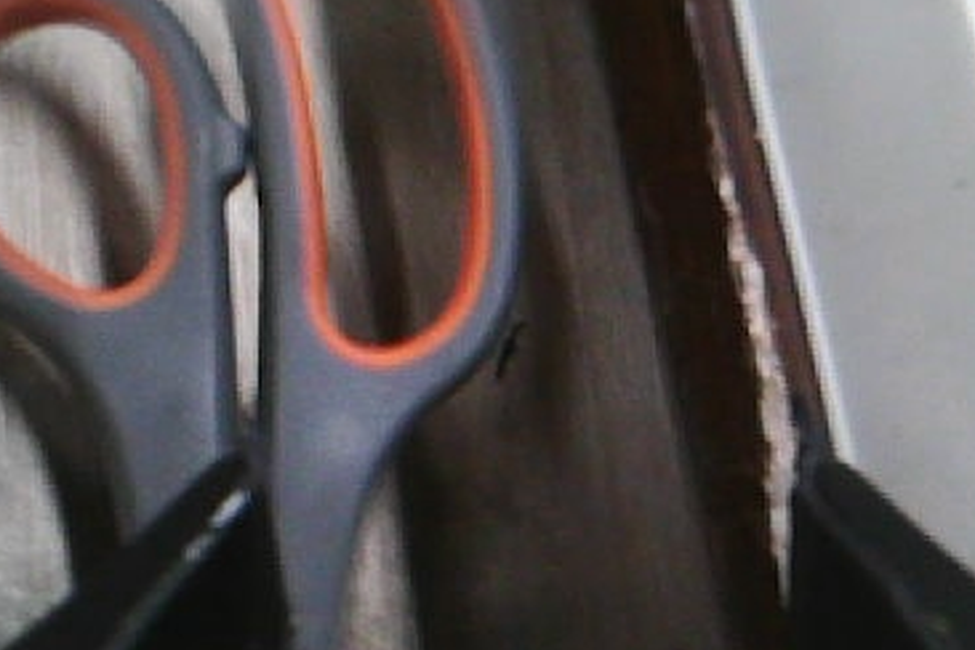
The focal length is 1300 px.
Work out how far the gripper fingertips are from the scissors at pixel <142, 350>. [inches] About 2.1 inches straight-line.
